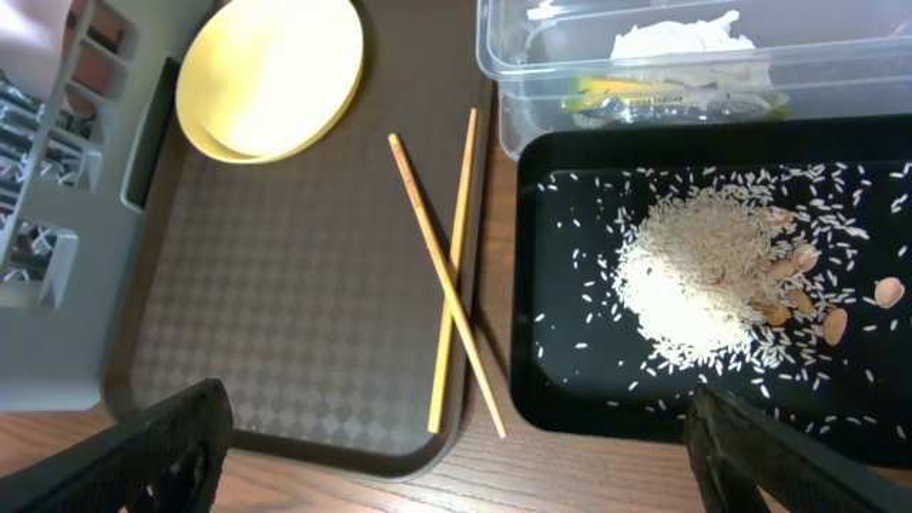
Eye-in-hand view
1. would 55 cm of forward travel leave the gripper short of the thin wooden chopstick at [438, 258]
No
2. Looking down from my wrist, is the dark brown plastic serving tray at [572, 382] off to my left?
No
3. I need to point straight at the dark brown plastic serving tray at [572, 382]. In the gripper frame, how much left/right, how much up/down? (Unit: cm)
The alignment correction needed for the dark brown plastic serving tray at [572, 382] in the gripper frame is 7.7 cm right and 12.8 cm down.
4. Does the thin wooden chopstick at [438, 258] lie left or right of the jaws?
In this image, the thin wooden chopstick at [438, 258] sits on the gripper's left.
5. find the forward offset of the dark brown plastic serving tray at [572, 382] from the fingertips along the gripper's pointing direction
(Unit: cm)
For the fingertips to be even with the dark brown plastic serving tray at [572, 382], the arm must advance 16.6 cm.
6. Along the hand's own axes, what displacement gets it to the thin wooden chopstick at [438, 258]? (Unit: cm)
The hand-frame displacement from the fingertips to the thin wooden chopstick at [438, 258] is 1.1 cm left, 6.9 cm down and 22.8 cm forward.
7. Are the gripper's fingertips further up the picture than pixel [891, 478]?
Yes.
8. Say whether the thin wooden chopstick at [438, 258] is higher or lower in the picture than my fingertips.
In the picture, the thin wooden chopstick at [438, 258] appears higher than the fingertips.
